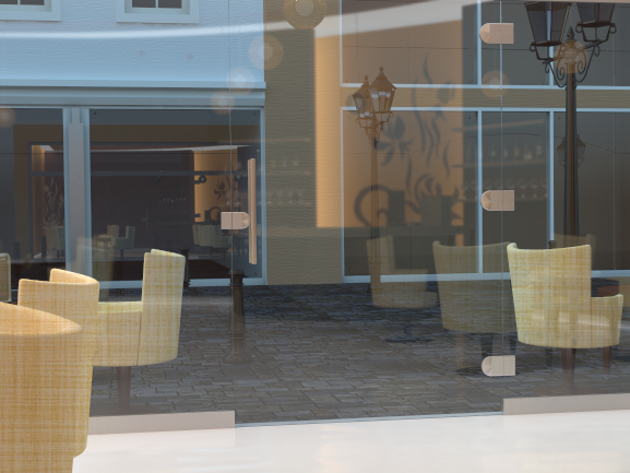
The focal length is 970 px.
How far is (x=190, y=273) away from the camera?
18.1ft

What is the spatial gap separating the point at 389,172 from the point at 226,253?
1.08m

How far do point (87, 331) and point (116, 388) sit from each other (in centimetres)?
205

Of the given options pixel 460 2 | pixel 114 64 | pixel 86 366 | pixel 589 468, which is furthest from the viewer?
pixel 460 2

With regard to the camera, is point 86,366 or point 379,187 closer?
point 86,366

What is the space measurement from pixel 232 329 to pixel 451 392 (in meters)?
1.39

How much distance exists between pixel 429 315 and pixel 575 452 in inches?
48.5

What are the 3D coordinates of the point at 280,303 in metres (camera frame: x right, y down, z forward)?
(-0.20, 0.39, 5.63)

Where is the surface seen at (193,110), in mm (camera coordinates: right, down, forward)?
(-692, -716, 5509)

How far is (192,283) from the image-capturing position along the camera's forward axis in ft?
18.1

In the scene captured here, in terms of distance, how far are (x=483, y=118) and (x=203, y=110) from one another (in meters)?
1.68

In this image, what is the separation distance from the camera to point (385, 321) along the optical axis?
576 centimetres

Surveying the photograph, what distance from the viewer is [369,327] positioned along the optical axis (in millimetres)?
5736

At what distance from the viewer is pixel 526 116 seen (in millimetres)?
5906

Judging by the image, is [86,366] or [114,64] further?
[114,64]

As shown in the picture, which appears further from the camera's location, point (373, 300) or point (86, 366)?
point (373, 300)

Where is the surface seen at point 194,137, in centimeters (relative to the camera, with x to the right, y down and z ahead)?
(-69, -57, 551)

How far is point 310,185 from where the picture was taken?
5.65 meters

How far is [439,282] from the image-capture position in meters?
5.82

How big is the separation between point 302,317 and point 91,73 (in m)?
1.84

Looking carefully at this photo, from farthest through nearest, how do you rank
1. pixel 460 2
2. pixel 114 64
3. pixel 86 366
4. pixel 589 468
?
pixel 460 2
pixel 114 64
pixel 589 468
pixel 86 366

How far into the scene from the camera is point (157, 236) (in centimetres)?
548

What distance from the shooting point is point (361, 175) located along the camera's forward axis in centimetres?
571
